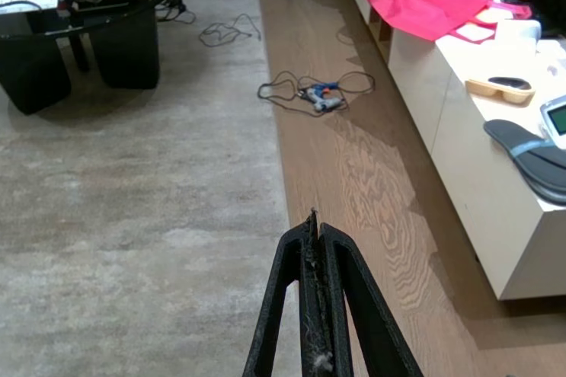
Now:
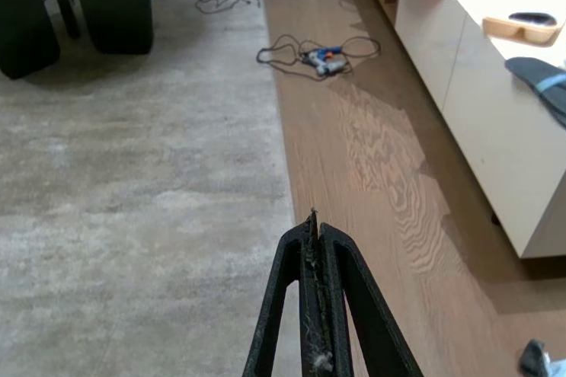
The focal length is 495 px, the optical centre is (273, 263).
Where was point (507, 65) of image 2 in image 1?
[486, 127]
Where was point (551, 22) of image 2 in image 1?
[526, 86]
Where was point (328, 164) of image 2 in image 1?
[325, 202]
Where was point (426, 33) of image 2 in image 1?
[416, 78]
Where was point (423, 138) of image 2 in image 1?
[413, 175]
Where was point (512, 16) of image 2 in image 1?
[491, 79]
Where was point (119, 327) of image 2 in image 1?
[133, 361]
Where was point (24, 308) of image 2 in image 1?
[46, 344]
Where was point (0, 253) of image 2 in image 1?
[22, 289]
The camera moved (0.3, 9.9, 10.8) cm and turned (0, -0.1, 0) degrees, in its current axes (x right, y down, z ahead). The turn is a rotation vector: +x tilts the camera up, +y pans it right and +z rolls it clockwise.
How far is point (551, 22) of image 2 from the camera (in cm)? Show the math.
Same point in image 1: (526, 86)
Lens distortion: small
Without the rotation = (526, 86) rotated by (0, 0.1, 0) degrees = (527, 86)
Disparity in y = 86 - 22 = 64 px
Pixels from centre = 86 - 263 = -177 px
Depth = (focal length · move down - pixels from centre · move ahead) / disparity = (495 · 9.9 - (-177) · 10.8) / 64 = (4900.5 - (-1911.6)) / 64 = 6812.1 / 64 = 106.4 cm
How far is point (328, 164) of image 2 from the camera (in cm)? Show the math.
Same point in image 1: (325, 202)
Lens distortion: small
Without the rotation = (325, 202) rotated by (0, 0.1, 0) degrees = (326, 202)
Disparity in y = 202 - 164 = 38 px
Pixels from centre = 202 - 263 = -61 px
Depth = (focal length · move down - pixels from centre · move ahead) / disparity = (495 · 9.9 - (-61) · 10.8) / 38 = (4900.5 - (-658.8)) / 38 = 5559.3 / 38 = 146.3 cm
